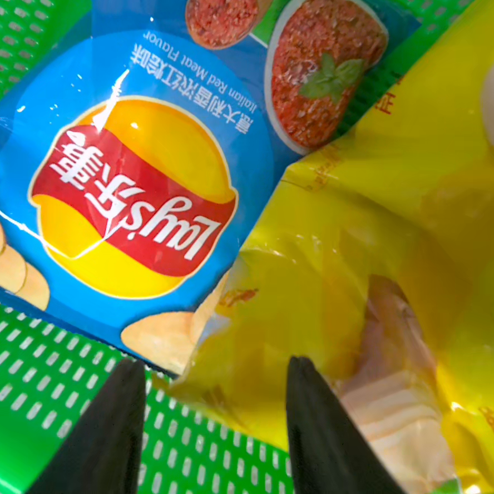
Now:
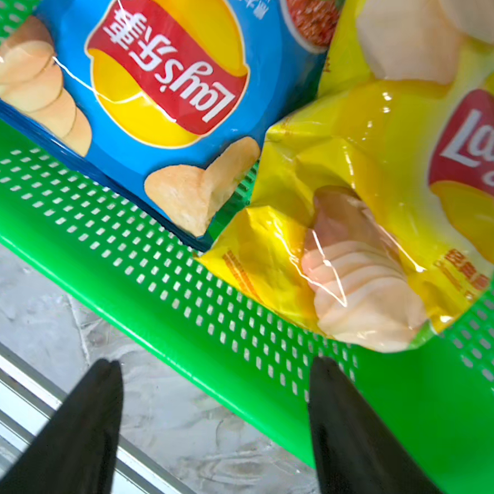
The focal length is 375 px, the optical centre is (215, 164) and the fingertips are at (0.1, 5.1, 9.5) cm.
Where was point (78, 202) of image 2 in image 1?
[43, 361]
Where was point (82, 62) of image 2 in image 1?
[27, 211]
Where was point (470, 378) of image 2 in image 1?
out of view
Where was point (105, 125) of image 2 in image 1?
[65, 281]
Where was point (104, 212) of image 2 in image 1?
[75, 367]
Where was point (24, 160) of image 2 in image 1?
out of view
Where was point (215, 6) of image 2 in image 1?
[187, 131]
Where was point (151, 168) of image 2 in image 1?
[127, 321]
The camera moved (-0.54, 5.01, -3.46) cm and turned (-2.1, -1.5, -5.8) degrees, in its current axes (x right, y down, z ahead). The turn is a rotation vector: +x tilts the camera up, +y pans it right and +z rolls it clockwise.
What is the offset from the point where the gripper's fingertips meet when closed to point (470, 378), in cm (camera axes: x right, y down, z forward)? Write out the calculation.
In image 1: out of view, so can't triangulate
Depth: about 20.8 cm
Right of the camera: about 14.2 cm
Down from the camera: about 11.1 cm
Offset = (right, down, depth) - fingertips = (14.2, 11.1, 20.8) - (0.1, 5.1, 9.5) = (14.1, 6.0, 11.3) cm
Between the fingers? no
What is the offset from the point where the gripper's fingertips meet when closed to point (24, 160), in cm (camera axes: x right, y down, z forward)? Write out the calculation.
In image 1: out of view, so can't triangulate
Depth: about 21.3 cm
Right of the camera = (x - centre x) * depth / focal length = (24 - 215) * 21.3 / 375 = -10.8 cm
Down from the camera = (y - centre y) * depth / focal length = (160 - 164) * 21.3 / 375 = -0.2 cm
Offset = (right, down, depth) - fingertips = (-10.8, -0.2, 21.3) - (0.1, 5.1, 9.5) = (-10.9, -5.3, 11.8) cm
Between the fingers? no
